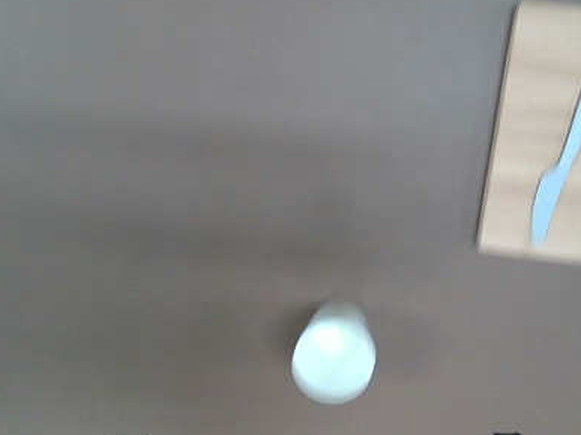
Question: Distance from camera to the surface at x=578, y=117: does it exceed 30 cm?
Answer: yes

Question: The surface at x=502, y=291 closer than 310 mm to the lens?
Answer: no

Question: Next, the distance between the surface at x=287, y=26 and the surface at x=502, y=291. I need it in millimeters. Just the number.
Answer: 347

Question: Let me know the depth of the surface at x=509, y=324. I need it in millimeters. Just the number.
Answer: 598

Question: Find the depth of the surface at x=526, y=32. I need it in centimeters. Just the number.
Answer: 53.3

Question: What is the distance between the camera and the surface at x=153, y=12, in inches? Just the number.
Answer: 22.8

